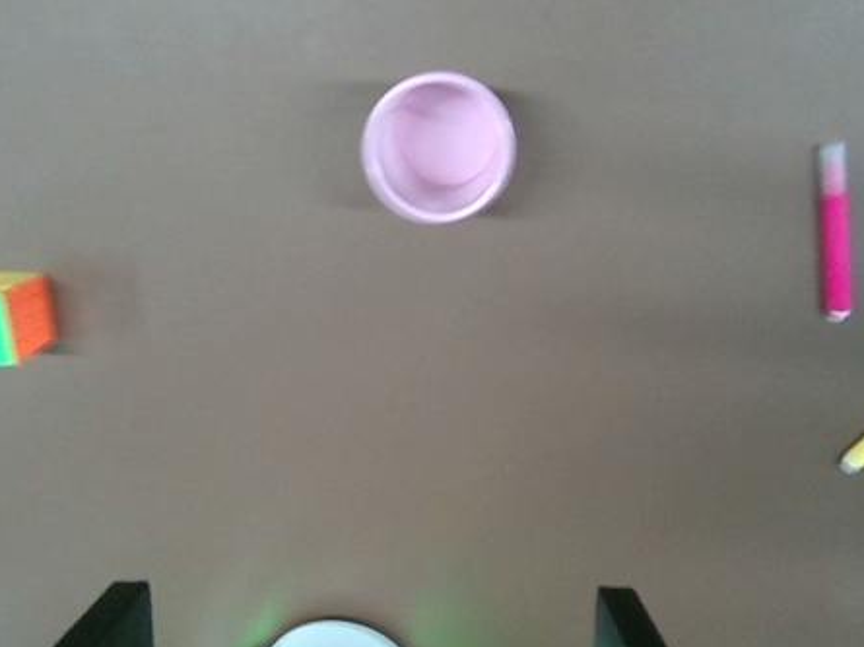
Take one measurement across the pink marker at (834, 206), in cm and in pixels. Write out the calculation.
Actual size ≈ 12.9 cm
Edges: (833, 144), (838, 321)
Size in pixels = √((838 − 833)² + (321 − 144)²) = 177 px
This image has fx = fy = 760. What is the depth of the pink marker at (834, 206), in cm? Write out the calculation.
Depth = focal length × actual size ÷ size in pixels = 760 × 12.9 ÷ 177 = 55.4 cm
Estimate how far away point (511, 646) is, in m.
0.710
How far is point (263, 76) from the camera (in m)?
0.545
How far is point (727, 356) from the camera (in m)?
0.588
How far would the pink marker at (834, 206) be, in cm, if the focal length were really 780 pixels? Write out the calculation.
Depth = focal length × actual size ÷ size in pixels = 780 × 12.9 ÷ 177 = 56.8 cm
